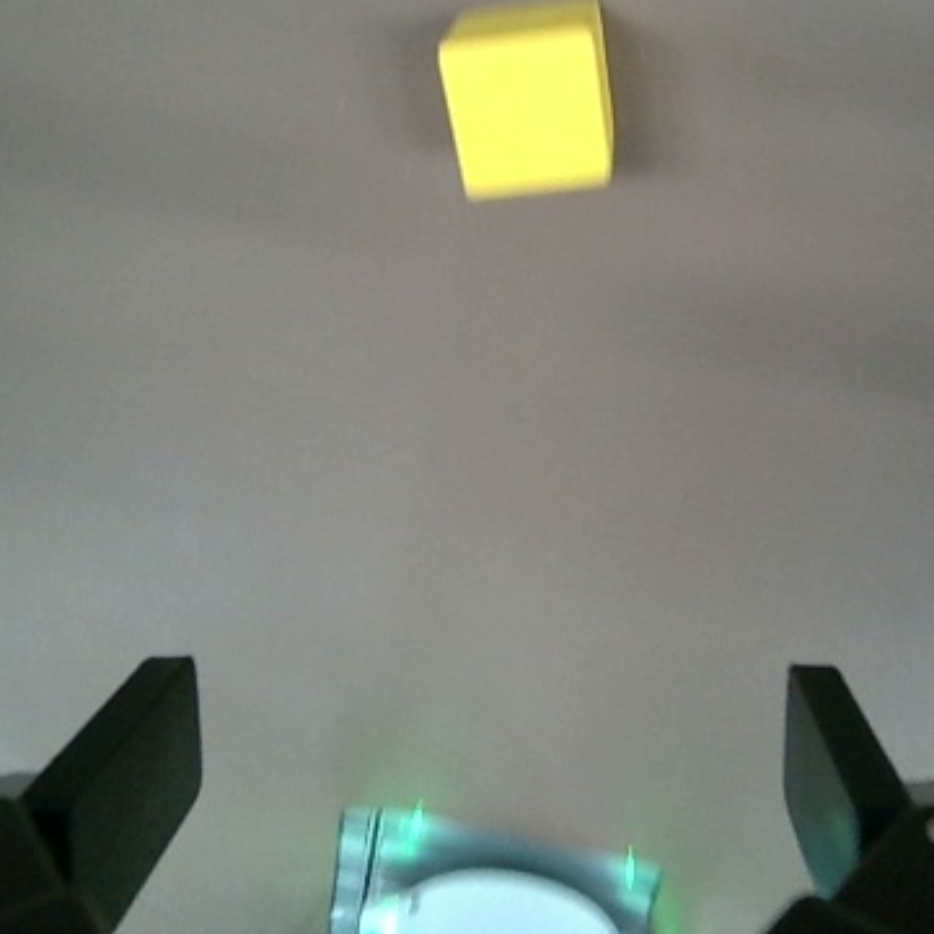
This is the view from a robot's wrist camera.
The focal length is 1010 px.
The block near [523, 68]: does the gripper go up or down in its camera picture to point straight at it?
(a) down
(b) up
=> b
how far forward must the claw go to be level with the block near [523, 68]
(a) 6.3 inches
(b) 13.8 inches
=> a
